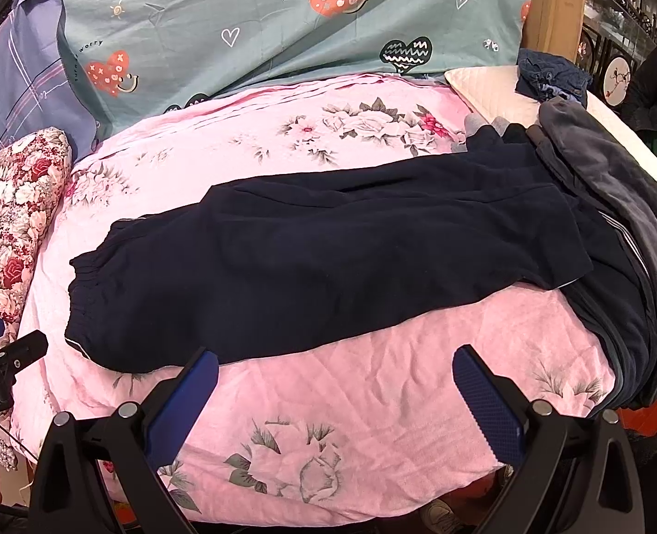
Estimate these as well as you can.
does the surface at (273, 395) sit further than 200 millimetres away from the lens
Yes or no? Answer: yes
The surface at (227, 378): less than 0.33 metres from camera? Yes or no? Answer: yes
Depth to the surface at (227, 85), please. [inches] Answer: 21.4
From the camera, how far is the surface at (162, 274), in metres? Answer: 0.306
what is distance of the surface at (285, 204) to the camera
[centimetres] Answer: 35.1
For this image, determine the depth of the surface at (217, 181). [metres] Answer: 0.433
